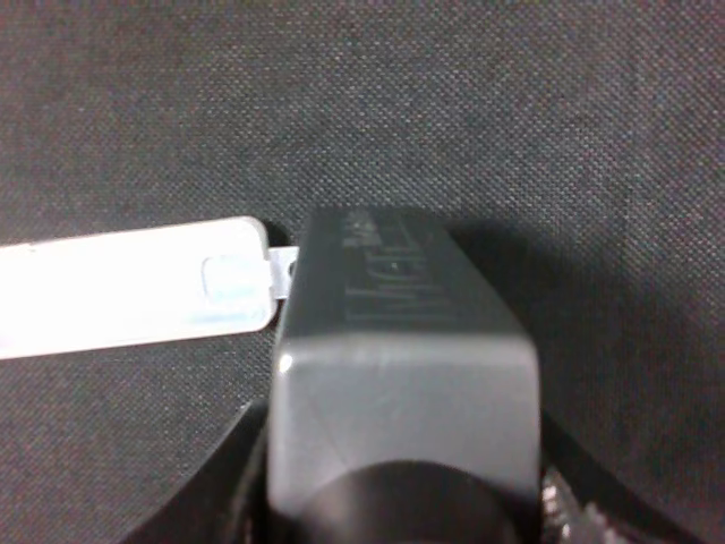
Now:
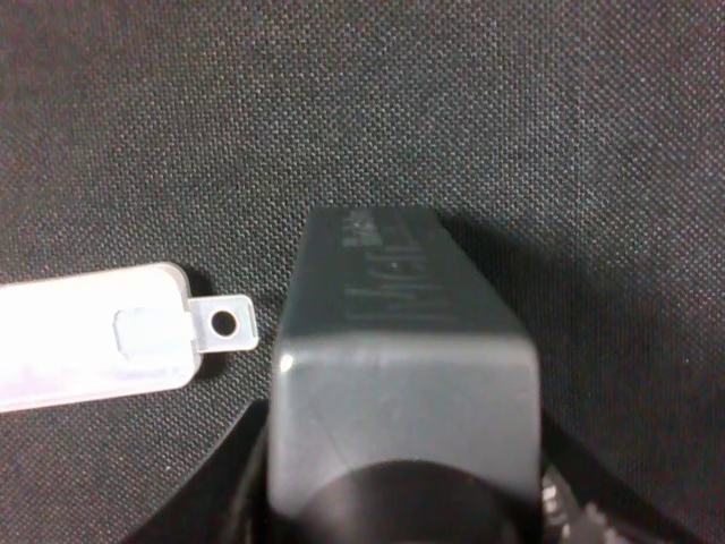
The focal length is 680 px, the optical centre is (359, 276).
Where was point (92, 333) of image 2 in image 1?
[181, 277]
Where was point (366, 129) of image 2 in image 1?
[436, 95]
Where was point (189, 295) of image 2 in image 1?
[269, 245]
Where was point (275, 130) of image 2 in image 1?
[351, 95]
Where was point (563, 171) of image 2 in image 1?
[623, 137]
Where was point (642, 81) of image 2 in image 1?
[702, 52]
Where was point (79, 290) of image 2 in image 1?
[171, 238]
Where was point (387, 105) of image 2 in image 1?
[457, 73]
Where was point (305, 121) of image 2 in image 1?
[379, 87]
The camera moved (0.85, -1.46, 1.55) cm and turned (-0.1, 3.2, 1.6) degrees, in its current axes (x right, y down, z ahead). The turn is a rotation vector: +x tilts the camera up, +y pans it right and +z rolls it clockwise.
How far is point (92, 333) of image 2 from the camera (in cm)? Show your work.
Same point in image 1: (181, 277)
Lens distortion: small
Corrected for the turn = (181, 277) rotated by (0.1, -3.2, -1.6) degrees = (140, 281)
Disparity in y = 281 - 333 = -52 px
Pixels from centre = 281 - 276 = 5 px
Depth = (focal length * move down - pixels from centre * move ahead) / disparity = (680 * (-1.46) - 5 * 1.55) / (-52) = (-992.8 - 7.75) / (-52) = -1000.55 / (-52) = 19.2 cm
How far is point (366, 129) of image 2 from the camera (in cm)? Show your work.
Same point in image 1: (436, 95)
Lens distortion: small
Corrected for the turn = (436, 95) rotated by (0.1, -3.2, -1.6) degrees = (393, 93)
Disparity in y = 93 - 129 = -36 px
Pixels from centre = 93 - 276 = -183 px
Depth = (focal length * move down - pixels from centre * move ahead) / disparity = (680 * (-1.46) - (-183) * 1.55) / (-36) = (-992.8 - (-283.65)) / (-36) = -709.15 / (-36) = 19.7 cm
